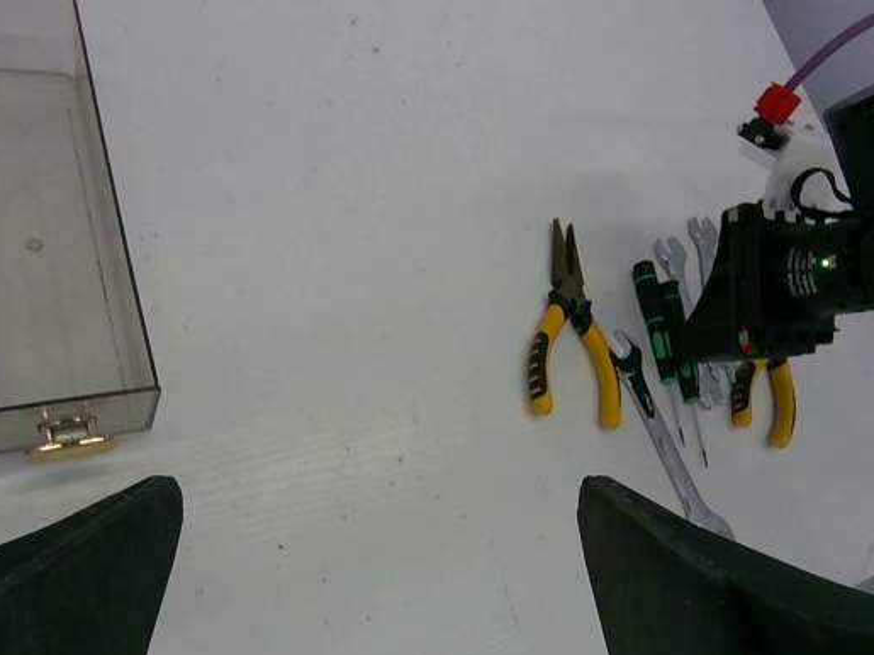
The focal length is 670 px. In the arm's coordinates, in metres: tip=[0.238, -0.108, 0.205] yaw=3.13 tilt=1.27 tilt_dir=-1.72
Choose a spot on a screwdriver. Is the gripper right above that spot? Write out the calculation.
Screwdriver: pixel (645, 284)
Spot straight below the gripper: (225, 585)
Error right in the image: about 0.295 m
Error up in the image: about 0.235 m
Image right, in the arm's axes = (cos(yaw), sin(yaw)) = (cos(3.13), sin(3.13)) = (-1.000, 0.012)
Image up, in the arm's axes = (-sin(yaw), cos(yaw)) = (-0.012, -1.000)
Move = error right * image right + error up * image up = 0.295 * (-1.000, 0.012) + 0.235 * (-0.012, -1.000) = (-0.298, -0.231) m
Target = tip + move = (0.238, -0.108) + (-0.298, -0.231) = (-0.060, -0.339) m
Distance to move = sqrt((-0.298)^2 + (-0.231)^2) = 0.377 m
Lined up (within 0.02 m)? 0.377 >= 0.02, so no
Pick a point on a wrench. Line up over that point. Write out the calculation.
Wrench: pixel (627, 355)
Spot straight below the gripper: (225, 585)
Error right in the image: about 0.273 m
Error up in the image: about 0.173 m
Image right, in the arm's axes = (cos(yaw), sin(yaw)) = (cos(3.13), sin(3.13)) = (-1.000, 0.012)
Image up, in the arm's axes = (-sin(yaw), cos(yaw)) = (-0.012, -1.000)
Move = error right * image right + error up * image up = 0.273 * (-1.000, 0.012) + 0.173 * (-0.012, -1.000) = (-0.275, -0.170) m
Target = tip + move = (0.238, -0.108) + (-0.275, -0.170) = (-0.037, -0.278) m
Distance to move = sqrt((-0.275)^2 + (-0.170)^2) = 0.323 m
Lined up before the move (within 0.02 m)? 0.323 >= 0.02, so no
